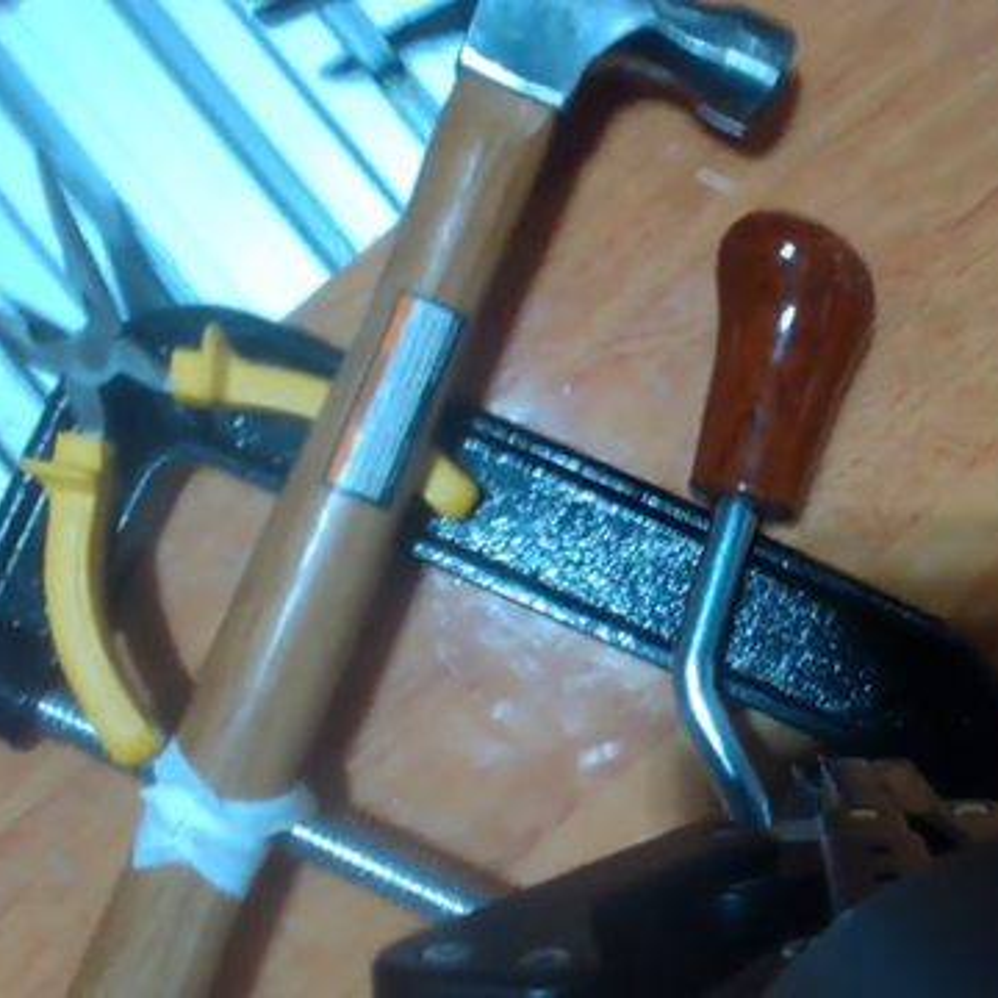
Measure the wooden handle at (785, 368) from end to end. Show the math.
Real size ≈ 7.6 cm
Edges: (767, 517), (804, 220)
Apparent size = sqrt((804 - 767)^2 + (517 - 220)^2) = 299 px
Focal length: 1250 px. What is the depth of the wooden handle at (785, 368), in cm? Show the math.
Distance from the camera = focal length * real size / apparent size = 1250 * 7.6 / 299 = 31.8 cm
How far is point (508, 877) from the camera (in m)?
0.361
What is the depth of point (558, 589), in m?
0.352
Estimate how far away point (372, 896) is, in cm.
36.0
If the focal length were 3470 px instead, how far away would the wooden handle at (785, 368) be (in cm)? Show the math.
Distance from the camera = focal length * real size / apparent size = 3470 * 7.6 / 299 = 88.2 cm
